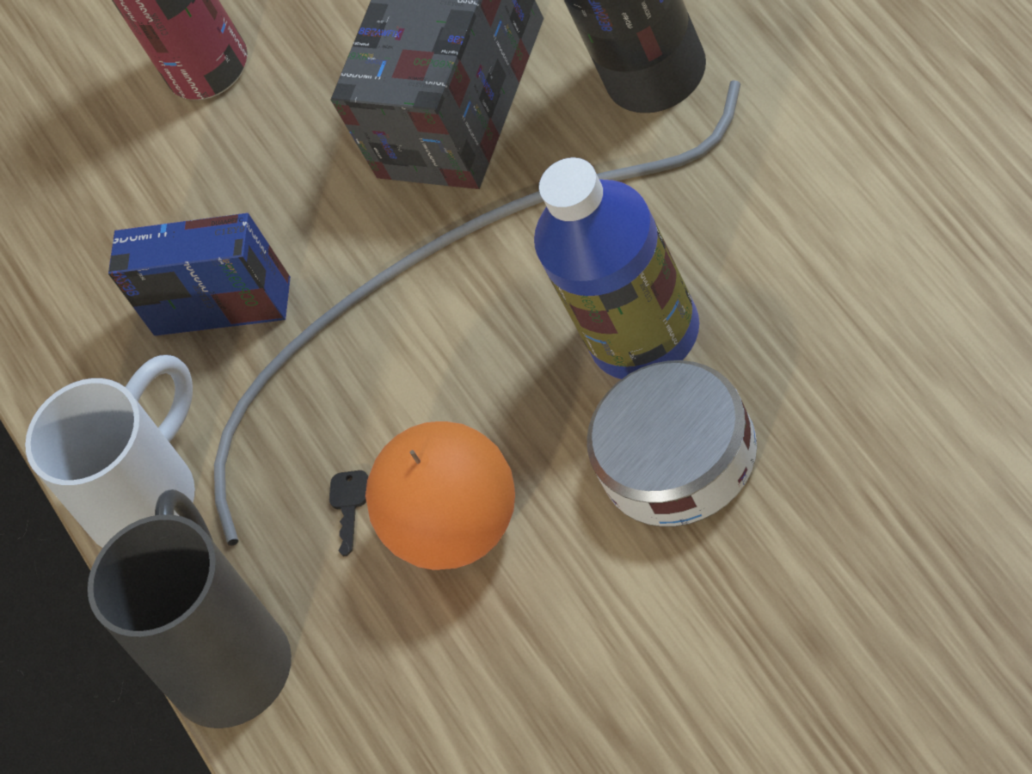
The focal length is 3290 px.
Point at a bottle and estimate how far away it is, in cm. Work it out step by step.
Position in the image: (612, 270)
Endpoints: (556, 291), (663, 239)
Size in the image = √((663 − 556)² + (291 − 239)²) = 119 px
Actual size ≈ 6.2 cm
Distance from the camera = focal length × actual size ÷ size in the image = 3290 × 6.2 ÷ 119 = 171.4 cm
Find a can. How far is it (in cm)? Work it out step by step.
Position in the image: (672, 443)
Endpoints: (635, 370), (708, 516)
Size in the image = √((708 − 635)² + (516 − 370)²) = 163 px
Actual size ≈ 8.8 cm
Distance from the camera = focal length × actual size ÷ size in the image = 3290 × 8.8 ÷ 163 = 177.6 cm
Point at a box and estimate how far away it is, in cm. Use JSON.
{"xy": [434, 85], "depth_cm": 181.3}
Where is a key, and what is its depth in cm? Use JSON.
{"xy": [347, 503], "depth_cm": 178.0}
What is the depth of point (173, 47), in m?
1.919
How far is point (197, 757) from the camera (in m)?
2.556
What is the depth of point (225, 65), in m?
1.948
